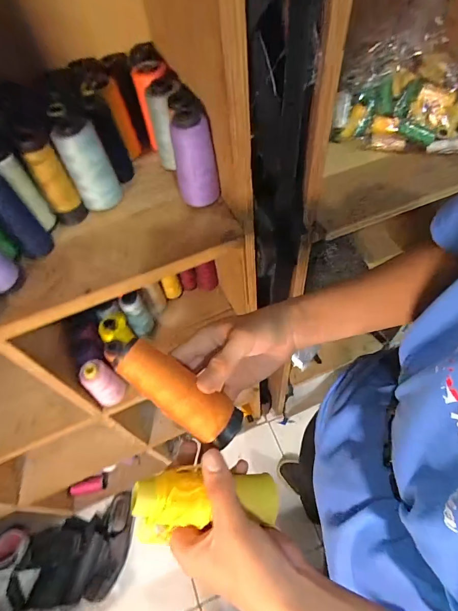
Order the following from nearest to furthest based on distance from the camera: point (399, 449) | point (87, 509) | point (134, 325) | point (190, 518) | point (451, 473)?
point (451, 473)
point (190, 518)
point (399, 449)
point (134, 325)
point (87, 509)

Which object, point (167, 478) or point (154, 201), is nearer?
point (167, 478)

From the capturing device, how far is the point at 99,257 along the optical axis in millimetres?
445

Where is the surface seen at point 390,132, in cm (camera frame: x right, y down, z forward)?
(25.6, -27.5, 55.0)

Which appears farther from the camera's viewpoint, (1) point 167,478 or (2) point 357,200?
(2) point 357,200

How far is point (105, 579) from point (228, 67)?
134.1 cm

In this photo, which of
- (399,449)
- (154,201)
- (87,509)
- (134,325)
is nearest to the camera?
(399,449)

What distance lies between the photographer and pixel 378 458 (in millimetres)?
339

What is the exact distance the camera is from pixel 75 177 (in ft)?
1.46

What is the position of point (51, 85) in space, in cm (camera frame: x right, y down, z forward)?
(-23.6, -29.1, 45.8)

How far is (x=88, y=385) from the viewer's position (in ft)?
1.95

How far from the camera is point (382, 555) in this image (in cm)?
32.1

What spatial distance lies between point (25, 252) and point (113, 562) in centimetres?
108.3

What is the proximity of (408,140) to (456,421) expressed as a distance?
48.9 centimetres

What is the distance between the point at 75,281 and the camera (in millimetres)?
430

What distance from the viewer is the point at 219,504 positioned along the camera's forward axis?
246 millimetres

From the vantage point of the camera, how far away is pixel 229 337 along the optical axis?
29.9 cm

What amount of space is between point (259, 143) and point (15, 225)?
306 millimetres

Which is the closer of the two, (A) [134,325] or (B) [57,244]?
(B) [57,244]

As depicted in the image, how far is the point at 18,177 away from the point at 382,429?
19.44 inches

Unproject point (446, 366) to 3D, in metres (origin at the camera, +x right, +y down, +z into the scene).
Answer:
(0.145, 0.041, 0.231)

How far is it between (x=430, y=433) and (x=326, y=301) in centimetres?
14.2

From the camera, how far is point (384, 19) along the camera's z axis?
1.737ft
